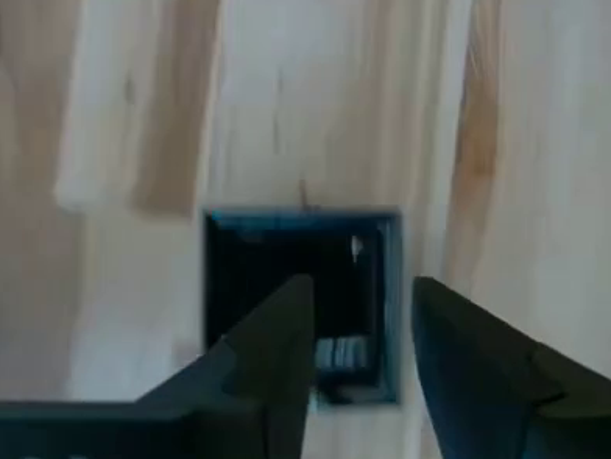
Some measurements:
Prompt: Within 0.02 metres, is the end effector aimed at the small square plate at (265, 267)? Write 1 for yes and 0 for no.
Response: 0

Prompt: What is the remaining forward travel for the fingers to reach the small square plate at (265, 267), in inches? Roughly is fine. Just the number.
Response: 2

